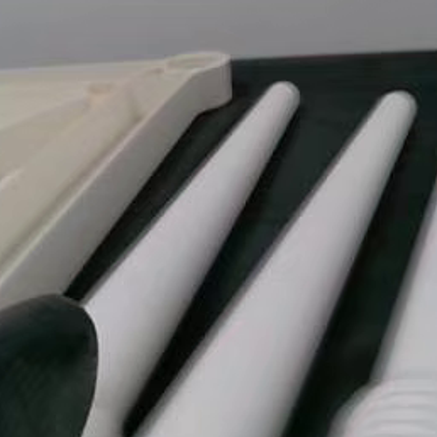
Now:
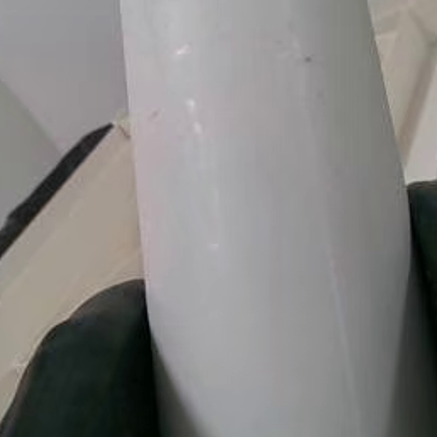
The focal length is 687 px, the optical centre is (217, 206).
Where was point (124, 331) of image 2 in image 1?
on the gripper
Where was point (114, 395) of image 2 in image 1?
on the gripper
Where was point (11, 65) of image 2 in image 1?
out of view
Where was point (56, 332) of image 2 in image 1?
on the gripper
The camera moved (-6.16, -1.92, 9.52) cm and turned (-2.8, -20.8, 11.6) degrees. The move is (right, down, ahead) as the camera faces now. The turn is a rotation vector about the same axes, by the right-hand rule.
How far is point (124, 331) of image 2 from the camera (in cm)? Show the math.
Same point in image 1: it moves with the camera, so can't triangulate
Depth ≈ 7.6 cm
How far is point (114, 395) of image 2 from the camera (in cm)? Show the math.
Same point in image 1: it moves with the camera, so can't triangulate
Depth ≈ 6.7 cm
